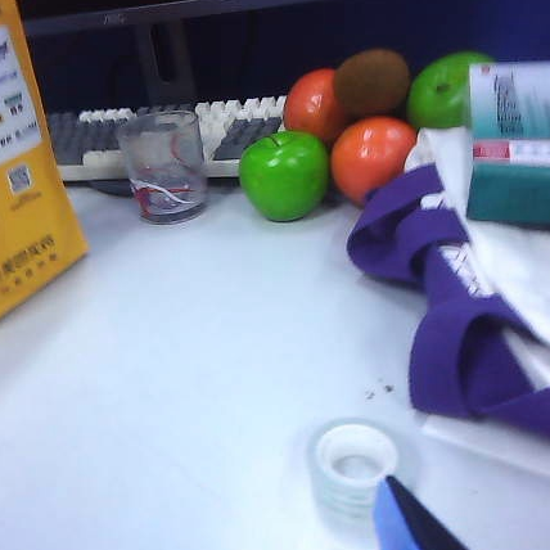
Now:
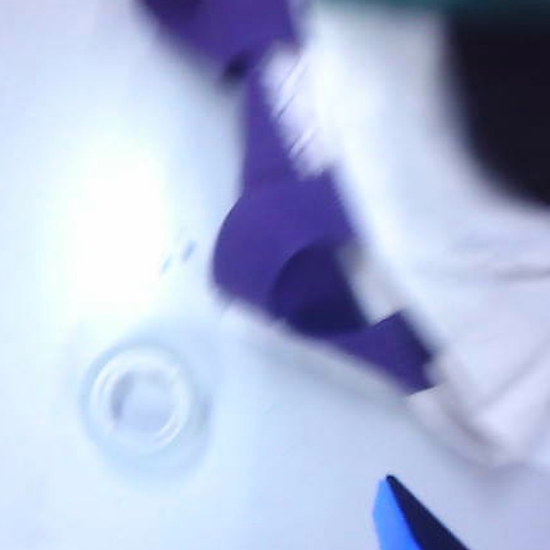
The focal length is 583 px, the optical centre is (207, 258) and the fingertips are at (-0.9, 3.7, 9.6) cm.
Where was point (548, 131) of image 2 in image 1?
out of view
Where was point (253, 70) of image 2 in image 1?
[432, 256]
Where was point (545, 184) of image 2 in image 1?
out of view
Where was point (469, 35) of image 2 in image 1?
out of view
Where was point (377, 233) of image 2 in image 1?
[538, 324]
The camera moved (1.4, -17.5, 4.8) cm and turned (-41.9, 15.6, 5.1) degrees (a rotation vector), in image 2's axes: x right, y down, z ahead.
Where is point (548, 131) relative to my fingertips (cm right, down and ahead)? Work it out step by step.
Match in image 1: out of view, so can't triangulate
Estimated depth ≈ 22.2 cm
Right of the camera = (x - centre x) · depth / focal length = (548 - 207) · 22.2 / 583 = 13.0 cm
Down from the camera = (y - centre y) · depth / focal length = (131 - 258) · 22.2 / 583 = -4.8 cm
Offset = (right, down, depth) - fingertips = (13.0, -4.8, 22.2) - (-0.9, 3.7, 9.6) = (13.9, -8.5, 12.6) cm
Between the fingers? no
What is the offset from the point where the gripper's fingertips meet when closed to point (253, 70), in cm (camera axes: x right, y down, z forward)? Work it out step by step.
Match in image 1: (432, 256)
Lens distortion: small
Without the rotation = (432, 256) rotated by (41.9, -15.6, -5.1) degrees = (277, -270)
Disparity in y = -270 - 70 = -340 px
Pixels from centre = -270 - 258 = -528 px
Depth = (focal length · move down - pixels from centre · move ahead) / disparity = (583 · (-17.5) - (-528) · 4.8) / (-340) = (-10202.5 - (-2534.4)) / (-340) = -7668.1 / (-340) = 22.6 cm
Right of the camera = (x - centre x) · depth / focal length = (253 - 207) · 22.6 / 583 = 1.8 cm
Down from the camera = (y - centre y) · depth / focal length = (70 - 258) · 22.6 / 583 = -7.3 cm
Offset = (right, down, depth) - fingertips = (1.8, -7.3, 22.6) - (-0.9, 3.7, 9.6) = (2.7, -11.0, 13.0) cm
Between the fingers? no
